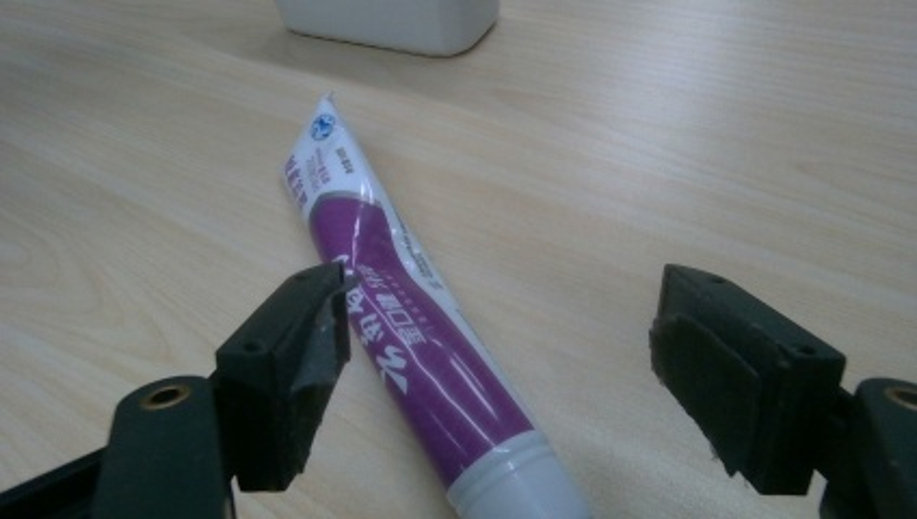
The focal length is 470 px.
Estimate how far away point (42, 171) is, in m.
0.251
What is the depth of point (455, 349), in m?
0.131
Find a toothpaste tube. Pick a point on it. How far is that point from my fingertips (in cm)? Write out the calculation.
Where the fingertips would meet: at (494, 295), depth ≈ 11.2 cm
Toothpaste tube: at (504, 478), depth ≈ 10.9 cm
Ahead = object depth - fingertip depth = 10.9 - 11.2 = -0.3 cm
Right of the fingertips ≈ 0.2 cm
Down from the fingertips ≈ 4.3 cm
Total distance = sqrt(ahead^2 + right^2 + down^2) = sqrt((-0.3)^2 + 0.2^2 + 4.3^2) = 4.3 cm
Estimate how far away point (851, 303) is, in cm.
16.4
